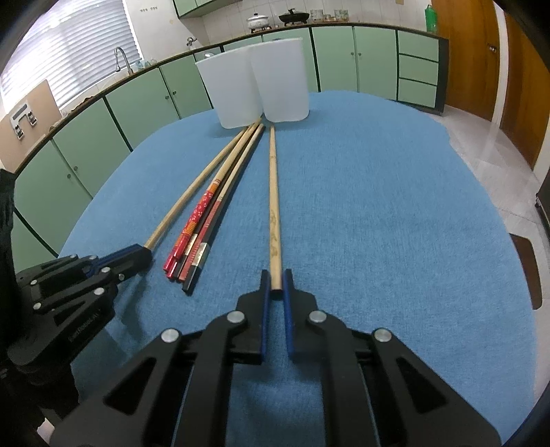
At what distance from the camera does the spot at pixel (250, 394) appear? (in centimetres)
9 cm
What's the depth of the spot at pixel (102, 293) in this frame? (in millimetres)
86 mm
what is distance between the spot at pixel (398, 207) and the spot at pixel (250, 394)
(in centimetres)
17 cm
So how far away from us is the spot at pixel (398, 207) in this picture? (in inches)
6 in
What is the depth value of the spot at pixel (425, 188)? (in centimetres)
16 cm
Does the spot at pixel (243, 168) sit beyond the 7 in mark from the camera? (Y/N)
Y
